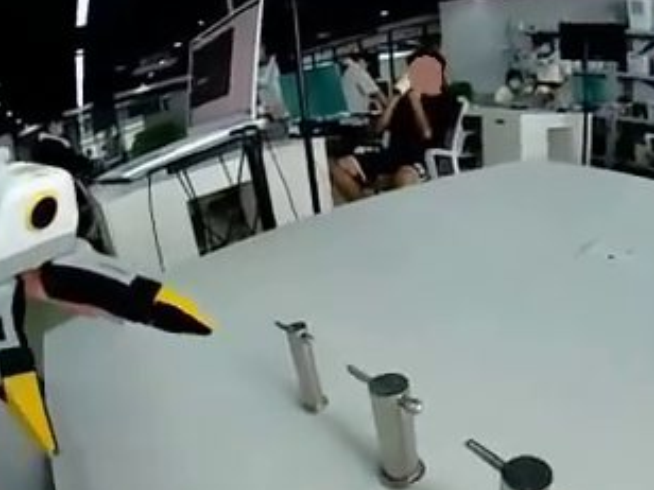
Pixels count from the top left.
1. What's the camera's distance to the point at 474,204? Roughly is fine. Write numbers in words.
seventy-two centimetres
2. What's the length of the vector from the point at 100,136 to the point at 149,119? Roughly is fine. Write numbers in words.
fifty-eight centimetres
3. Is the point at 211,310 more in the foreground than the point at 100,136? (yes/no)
yes
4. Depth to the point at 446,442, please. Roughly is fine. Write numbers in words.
twenty-four centimetres
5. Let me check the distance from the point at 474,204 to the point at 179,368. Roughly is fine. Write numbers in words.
fifty-three centimetres
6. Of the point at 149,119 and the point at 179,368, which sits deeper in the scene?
the point at 149,119
